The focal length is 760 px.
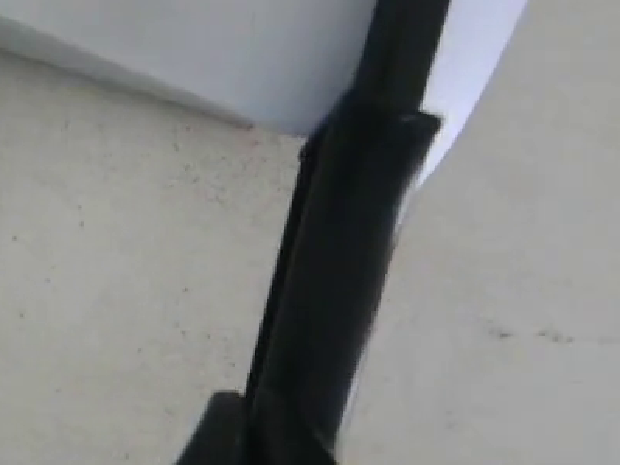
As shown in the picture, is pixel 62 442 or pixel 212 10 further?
pixel 62 442

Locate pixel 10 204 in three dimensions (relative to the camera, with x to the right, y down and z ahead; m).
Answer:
(-0.081, -0.008, 0.202)

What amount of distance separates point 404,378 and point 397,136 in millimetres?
93

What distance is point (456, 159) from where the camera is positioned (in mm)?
218

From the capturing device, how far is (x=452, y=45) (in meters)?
0.176

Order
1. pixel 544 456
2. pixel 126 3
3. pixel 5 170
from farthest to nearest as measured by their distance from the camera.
pixel 544 456, pixel 5 170, pixel 126 3

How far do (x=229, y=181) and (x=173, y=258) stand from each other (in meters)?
0.026

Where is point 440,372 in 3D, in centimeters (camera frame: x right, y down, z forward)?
(3.7, 3.9, 21.9)

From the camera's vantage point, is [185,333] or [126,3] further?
[185,333]

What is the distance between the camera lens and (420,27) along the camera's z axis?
15.0cm

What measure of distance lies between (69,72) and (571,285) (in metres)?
0.152

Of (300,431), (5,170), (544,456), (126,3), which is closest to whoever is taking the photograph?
(300,431)

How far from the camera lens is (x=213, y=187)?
21.0 centimetres

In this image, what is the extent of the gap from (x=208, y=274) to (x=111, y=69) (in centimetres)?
6.2

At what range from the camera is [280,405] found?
0.361 feet

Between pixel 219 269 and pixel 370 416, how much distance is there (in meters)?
0.059

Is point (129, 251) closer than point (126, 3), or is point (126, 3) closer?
point (126, 3)

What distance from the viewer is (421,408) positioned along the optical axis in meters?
0.218

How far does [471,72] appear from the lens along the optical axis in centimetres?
18.2

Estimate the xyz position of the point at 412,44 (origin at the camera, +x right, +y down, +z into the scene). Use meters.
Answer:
(0.019, -0.036, 0.149)

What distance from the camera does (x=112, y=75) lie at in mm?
189

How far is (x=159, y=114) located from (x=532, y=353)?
0.124 meters

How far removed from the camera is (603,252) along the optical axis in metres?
0.225
